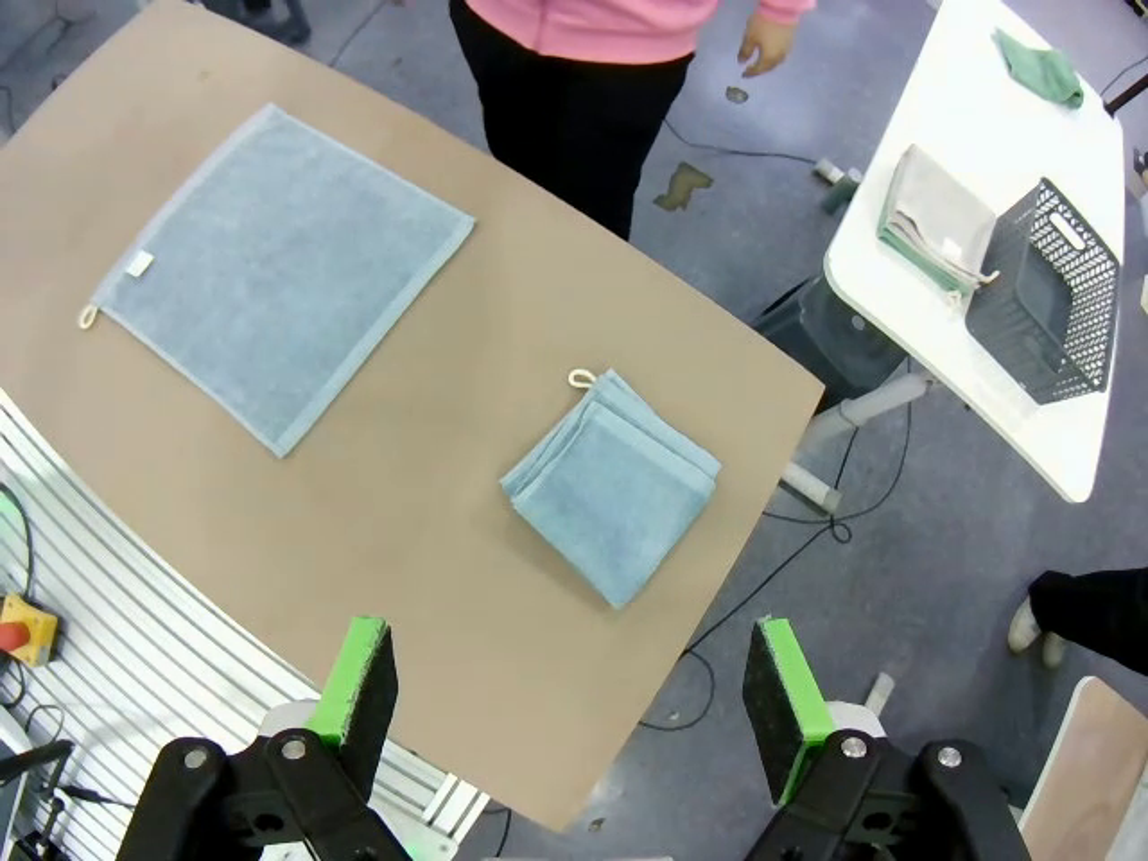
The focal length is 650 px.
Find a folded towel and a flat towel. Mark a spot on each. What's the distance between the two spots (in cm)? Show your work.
Folded towel: pixel (610, 481), depth: about 66.3 cm
Flat towel: pixel (278, 269), depth: about 66.8 cm
Offset in the image plane: about 44.2 cm
Depth offset = 66.8 - 66.3 = 0.5 cm
Distance = sqrt(offset in the image plane^2 + depth offset^2) = sqrt(44.2^2 + 0.5^2) = 44.2 cm
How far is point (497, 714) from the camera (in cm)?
61.7
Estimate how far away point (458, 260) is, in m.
0.70
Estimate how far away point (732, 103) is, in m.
1.92
